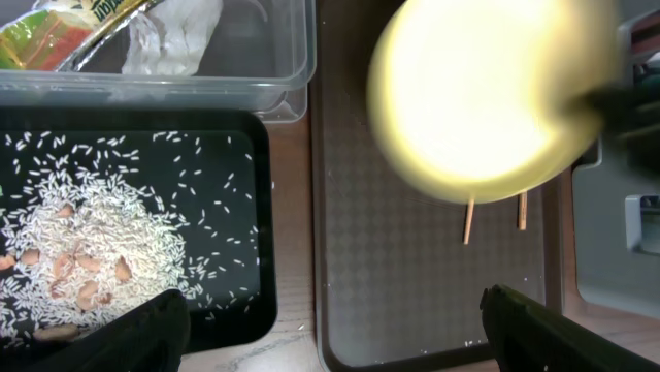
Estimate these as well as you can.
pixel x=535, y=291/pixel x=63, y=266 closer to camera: Pixel x=63, y=266.
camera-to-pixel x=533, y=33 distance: 27.7 centimetres.
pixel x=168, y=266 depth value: 28.3 centimetres.
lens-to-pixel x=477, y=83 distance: 28.2 centimetres.
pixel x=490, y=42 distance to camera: 27.7 centimetres.
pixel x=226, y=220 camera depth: 29.8 centimetres.
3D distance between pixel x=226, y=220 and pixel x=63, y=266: 12.8 centimetres.
